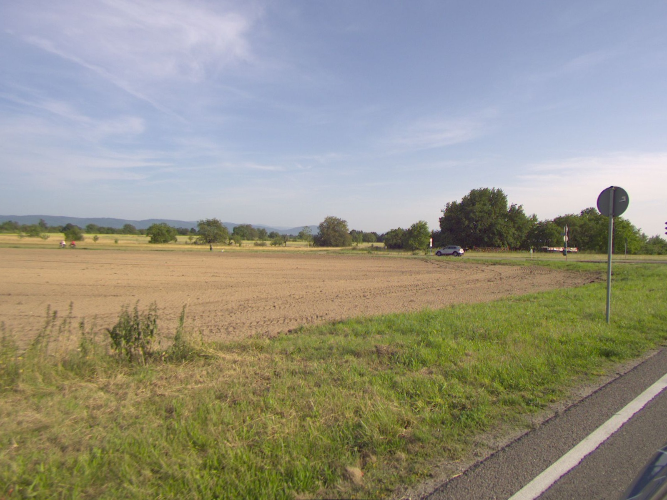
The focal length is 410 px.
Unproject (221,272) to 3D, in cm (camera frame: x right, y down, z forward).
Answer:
(-696, 137, 2592)

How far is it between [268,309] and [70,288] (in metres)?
10.8

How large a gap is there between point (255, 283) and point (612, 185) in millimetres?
14208

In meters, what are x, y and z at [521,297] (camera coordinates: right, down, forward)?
(6.26, 1.52, 13.71)

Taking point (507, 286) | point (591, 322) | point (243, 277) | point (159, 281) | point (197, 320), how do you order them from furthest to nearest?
point (243, 277)
point (159, 281)
point (507, 286)
point (197, 320)
point (591, 322)

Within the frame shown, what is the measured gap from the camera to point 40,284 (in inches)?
736

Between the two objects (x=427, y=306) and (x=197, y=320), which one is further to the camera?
(x=427, y=306)

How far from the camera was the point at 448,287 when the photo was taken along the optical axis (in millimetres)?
17064

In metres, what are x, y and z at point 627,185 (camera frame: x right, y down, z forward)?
(5.67, -1.20, 7.90)

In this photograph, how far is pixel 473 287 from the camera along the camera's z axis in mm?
17509

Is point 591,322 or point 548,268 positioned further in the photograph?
point 548,268

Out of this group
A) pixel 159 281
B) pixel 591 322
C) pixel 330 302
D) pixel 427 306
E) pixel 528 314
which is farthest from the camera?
pixel 159 281

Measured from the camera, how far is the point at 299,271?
27.0 meters

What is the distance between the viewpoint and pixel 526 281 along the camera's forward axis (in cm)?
2019

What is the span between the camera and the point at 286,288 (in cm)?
1682

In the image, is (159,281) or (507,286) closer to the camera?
(507,286)

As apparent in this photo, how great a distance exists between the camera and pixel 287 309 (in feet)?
38.4

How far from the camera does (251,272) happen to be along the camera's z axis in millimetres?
26197

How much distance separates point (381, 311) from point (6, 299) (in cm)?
1298

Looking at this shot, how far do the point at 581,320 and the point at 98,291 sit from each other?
16214 millimetres

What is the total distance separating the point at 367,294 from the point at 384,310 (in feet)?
7.59

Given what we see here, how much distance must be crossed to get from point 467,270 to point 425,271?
3.26 meters

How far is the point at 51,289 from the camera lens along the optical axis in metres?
17.0
